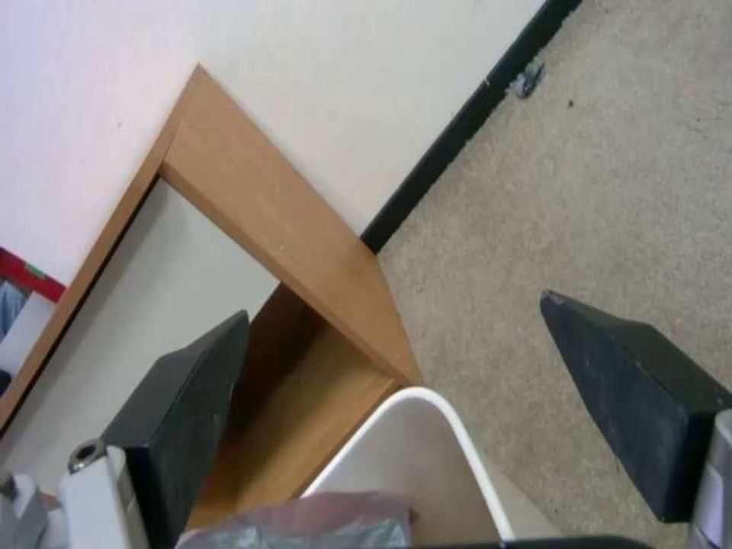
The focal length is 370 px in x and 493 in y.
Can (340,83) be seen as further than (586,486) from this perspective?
Yes

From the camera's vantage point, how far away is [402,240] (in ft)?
2.663

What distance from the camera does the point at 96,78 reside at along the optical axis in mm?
599

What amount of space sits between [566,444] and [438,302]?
0.926ft

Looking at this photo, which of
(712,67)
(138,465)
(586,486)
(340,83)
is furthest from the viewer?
(340,83)

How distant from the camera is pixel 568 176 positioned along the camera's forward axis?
0.598 meters

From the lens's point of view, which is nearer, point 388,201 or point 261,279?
point 261,279

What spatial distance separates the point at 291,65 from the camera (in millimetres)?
677

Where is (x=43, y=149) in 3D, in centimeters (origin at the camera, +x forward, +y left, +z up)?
(62.1, 54.7, 15.9)

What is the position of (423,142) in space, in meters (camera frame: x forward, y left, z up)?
(0.824, -0.124, 0.220)

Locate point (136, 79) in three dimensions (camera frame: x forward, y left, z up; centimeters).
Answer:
(61.6, 38.6, 24.4)

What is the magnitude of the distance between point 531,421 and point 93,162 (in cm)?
77.0

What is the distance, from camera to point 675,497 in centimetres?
7.8

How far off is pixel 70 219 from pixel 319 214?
1.511 feet

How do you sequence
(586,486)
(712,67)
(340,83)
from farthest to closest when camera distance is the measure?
(340,83) > (712,67) > (586,486)

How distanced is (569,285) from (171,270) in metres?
0.510

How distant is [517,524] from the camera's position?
0.577 ft

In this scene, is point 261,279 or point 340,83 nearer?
point 261,279

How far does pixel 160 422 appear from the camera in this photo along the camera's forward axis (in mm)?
80

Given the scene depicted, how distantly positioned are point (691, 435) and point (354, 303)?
0.502 metres

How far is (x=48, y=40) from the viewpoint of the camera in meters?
0.564

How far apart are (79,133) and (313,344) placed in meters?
0.488

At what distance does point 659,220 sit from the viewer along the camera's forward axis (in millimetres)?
476
